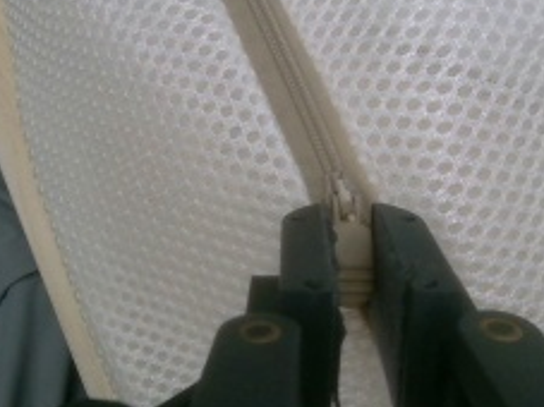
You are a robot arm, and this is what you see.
Q: Which has the larger depth value, the zipper slider seen at column 348, row 238 or the point at column 101, row 226?
A: point at column 101, row 226
Q: Given the point at column 310, row 384 and the point at column 475, row 250, return the one farther from the camera.
A: point at column 475, row 250
Q: How far is the point at column 502, row 104 to the point at column 46, row 161? [cm]
A: 12.3
Q: Check which of the point at column 466, row 185 and the point at column 46, row 161 is farther from the camera.
A: point at column 46, row 161
Q: Which of the point at column 502, row 104 and the point at column 219, row 362 is the camera farther from?
A: point at column 502, row 104
